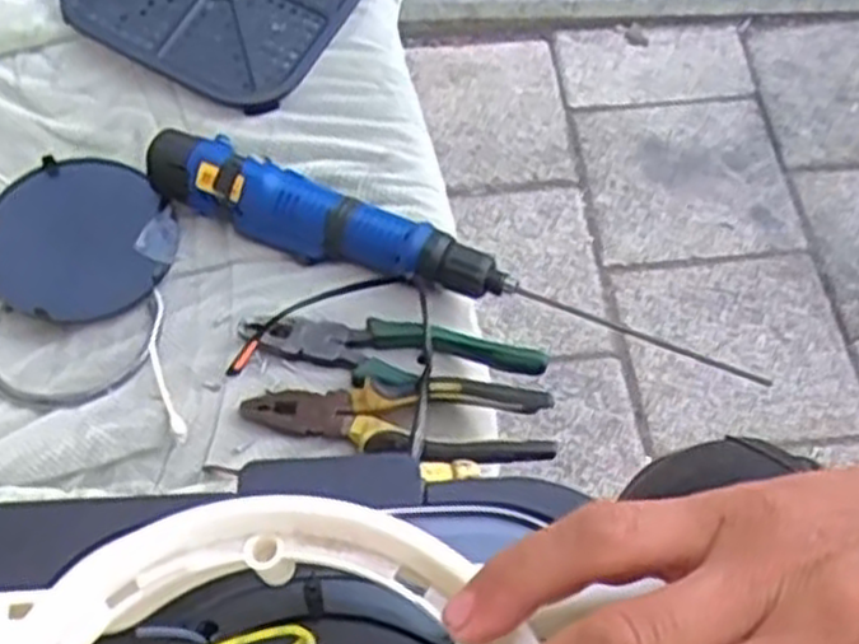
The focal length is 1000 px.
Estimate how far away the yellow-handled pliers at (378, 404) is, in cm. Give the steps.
Edges: (238, 406), (546, 406)
True span across the line of sight ≈ 19.1 cm
Span in the image = 546 - 238 = 308 px
Depth = focal length · true span / span in the image = 1000 · 19.1 / 308 = 62.0 cm
